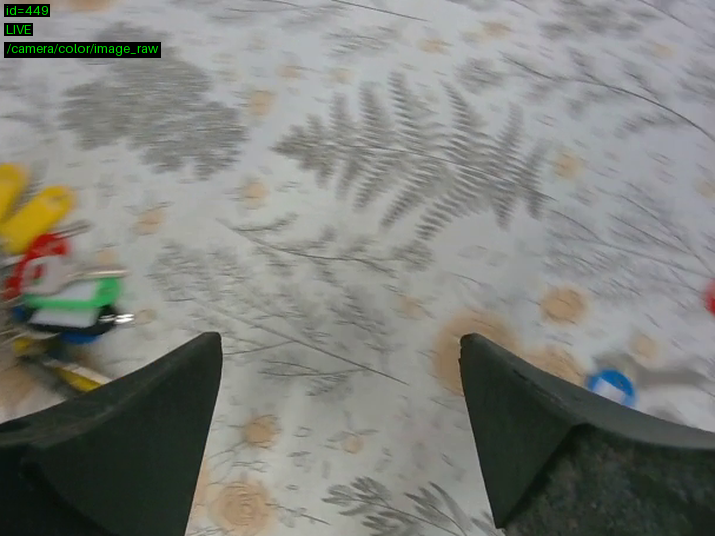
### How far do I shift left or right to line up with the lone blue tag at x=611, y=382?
Right 0.136 meters

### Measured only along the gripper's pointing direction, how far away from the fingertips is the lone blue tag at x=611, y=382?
Approx. 0.031 meters

